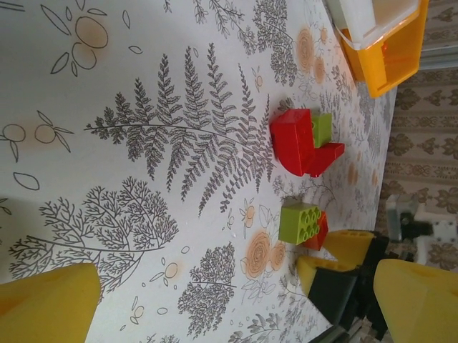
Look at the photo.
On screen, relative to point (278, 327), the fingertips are higher.
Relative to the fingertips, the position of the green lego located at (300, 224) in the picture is higher.
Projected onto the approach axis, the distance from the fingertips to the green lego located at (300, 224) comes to 0.140 metres.
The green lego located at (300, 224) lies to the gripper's right.
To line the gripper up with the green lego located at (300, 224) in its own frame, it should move 0.061 metres to the right and 0.083 metres down.
